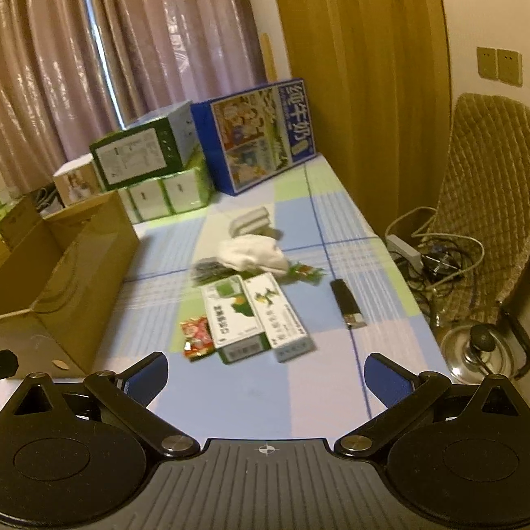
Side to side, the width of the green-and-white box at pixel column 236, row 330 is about 56 millimeters.
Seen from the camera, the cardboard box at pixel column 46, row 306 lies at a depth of 297 millimeters.
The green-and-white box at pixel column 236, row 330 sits 336 millimeters from the camera.
